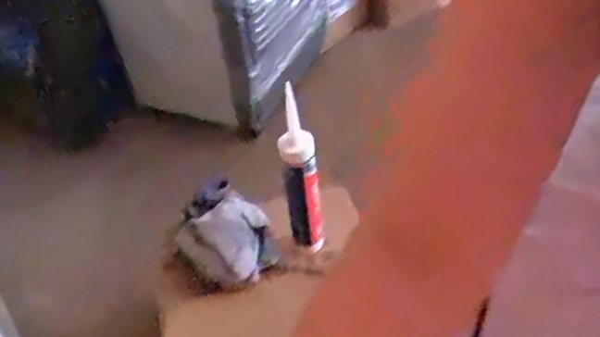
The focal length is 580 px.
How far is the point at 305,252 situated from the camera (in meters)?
0.923

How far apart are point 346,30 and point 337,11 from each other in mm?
89

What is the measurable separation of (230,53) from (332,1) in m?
0.554

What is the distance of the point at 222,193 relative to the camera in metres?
0.982

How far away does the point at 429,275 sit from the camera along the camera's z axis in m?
0.904

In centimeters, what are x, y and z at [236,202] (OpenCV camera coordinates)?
(-10.6, 5.6, 96.3)

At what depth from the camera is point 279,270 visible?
2.939ft

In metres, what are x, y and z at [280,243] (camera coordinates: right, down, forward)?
(-0.032, 0.122, 0.932)

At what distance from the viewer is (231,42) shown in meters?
1.159

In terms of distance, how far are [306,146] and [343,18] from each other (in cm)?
99.3

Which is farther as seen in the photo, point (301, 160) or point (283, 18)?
point (283, 18)

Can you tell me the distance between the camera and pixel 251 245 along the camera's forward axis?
2.967 ft

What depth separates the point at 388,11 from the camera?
1819 mm

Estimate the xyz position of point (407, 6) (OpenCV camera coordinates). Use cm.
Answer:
(34.2, -51.5, 183.2)

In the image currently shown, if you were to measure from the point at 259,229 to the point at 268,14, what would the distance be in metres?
0.512

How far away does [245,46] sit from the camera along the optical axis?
119.0 cm

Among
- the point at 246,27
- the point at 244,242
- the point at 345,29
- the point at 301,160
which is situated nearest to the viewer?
the point at 301,160

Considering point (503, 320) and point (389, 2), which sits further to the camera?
point (389, 2)

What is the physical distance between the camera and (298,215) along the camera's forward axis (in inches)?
34.19

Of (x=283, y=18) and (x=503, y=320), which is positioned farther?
(x=283, y=18)

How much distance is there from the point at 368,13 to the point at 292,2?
52.8 centimetres

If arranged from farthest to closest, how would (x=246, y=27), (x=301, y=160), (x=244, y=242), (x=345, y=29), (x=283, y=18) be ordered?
(x=345, y=29) > (x=283, y=18) > (x=246, y=27) > (x=244, y=242) > (x=301, y=160)

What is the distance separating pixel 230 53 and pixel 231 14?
0.275 ft
